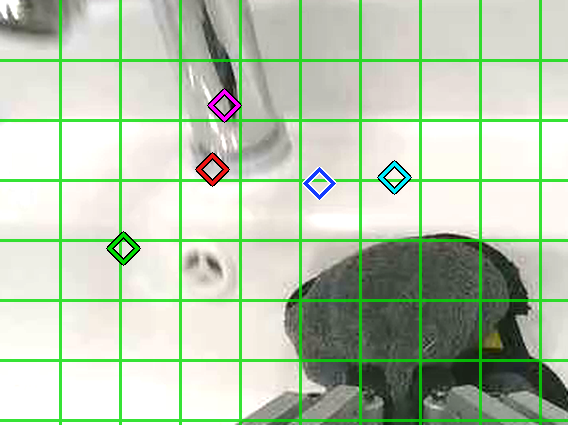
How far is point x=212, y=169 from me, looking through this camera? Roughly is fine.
0.32 metres
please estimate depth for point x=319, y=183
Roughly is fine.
0.30 metres
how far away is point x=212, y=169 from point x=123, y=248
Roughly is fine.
0.06 metres
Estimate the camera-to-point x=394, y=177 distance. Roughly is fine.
0.29 metres
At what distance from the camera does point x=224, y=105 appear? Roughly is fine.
0.30 metres
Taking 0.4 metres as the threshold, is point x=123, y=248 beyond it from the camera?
nope
